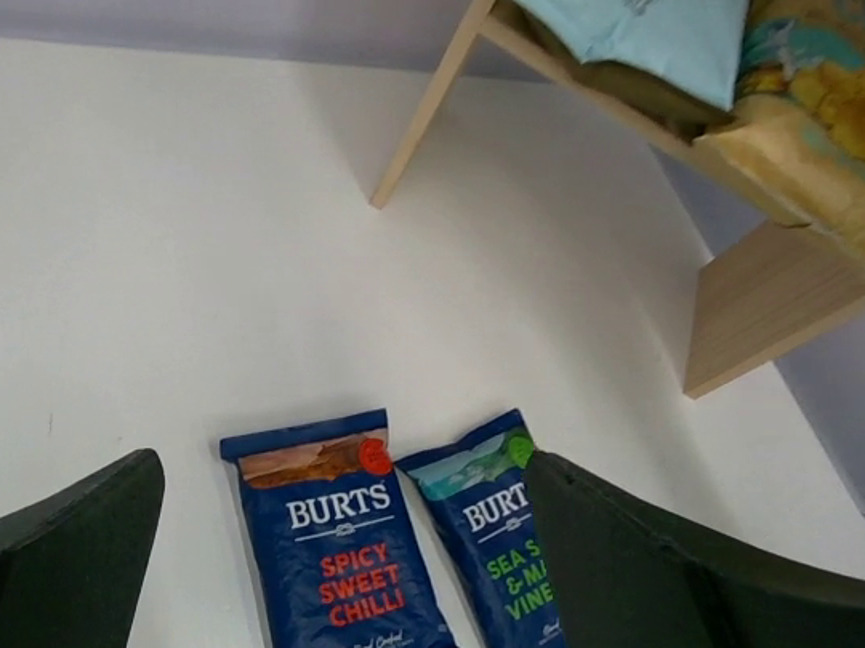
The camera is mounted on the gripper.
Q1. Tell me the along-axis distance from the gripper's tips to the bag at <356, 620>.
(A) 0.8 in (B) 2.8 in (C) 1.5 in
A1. B

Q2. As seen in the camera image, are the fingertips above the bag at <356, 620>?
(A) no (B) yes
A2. B

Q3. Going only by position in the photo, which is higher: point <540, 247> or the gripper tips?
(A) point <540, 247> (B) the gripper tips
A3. A

